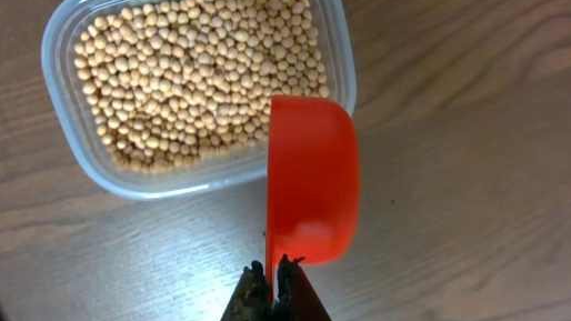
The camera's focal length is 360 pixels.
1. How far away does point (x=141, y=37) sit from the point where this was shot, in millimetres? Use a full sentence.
In this image, the depth of point (x=141, y=37) is roughly 196 mm.
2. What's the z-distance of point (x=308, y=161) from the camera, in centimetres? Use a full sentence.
Looking through the camera, point (x=308, y=161) is about 11 cm away.
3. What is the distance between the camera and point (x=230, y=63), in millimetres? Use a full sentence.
Point (x=230, y=63) appears at a camera distance of 210 mm.
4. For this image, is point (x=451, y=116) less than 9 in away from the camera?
No.
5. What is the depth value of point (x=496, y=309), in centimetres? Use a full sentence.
The estimated depth of point (x=496, y=309) from the camera is 36 cm.
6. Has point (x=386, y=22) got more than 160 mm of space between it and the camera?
Yes.
